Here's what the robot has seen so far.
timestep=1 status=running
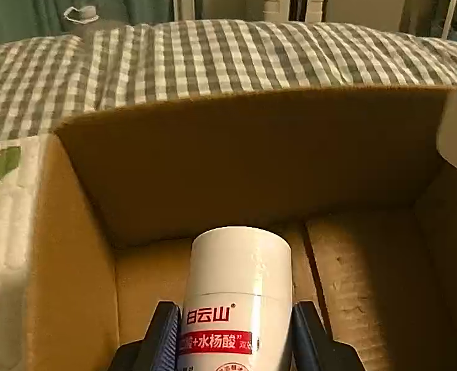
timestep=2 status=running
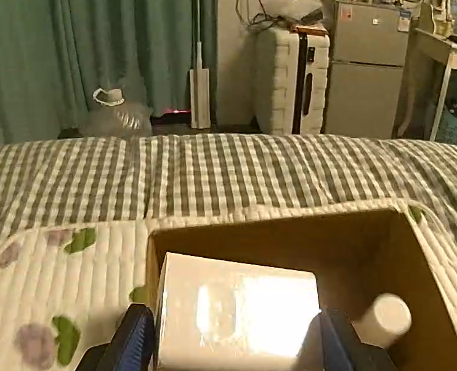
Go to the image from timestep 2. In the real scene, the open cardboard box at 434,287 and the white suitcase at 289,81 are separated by 156.8 cm, point to point.
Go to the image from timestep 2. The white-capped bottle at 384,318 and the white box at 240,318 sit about 18.7 cm from each other.
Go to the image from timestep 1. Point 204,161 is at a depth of 17.3 cm.
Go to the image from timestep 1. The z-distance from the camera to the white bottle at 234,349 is 9.0 cm.
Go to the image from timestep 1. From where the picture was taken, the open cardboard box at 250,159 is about 17.8 cm away.
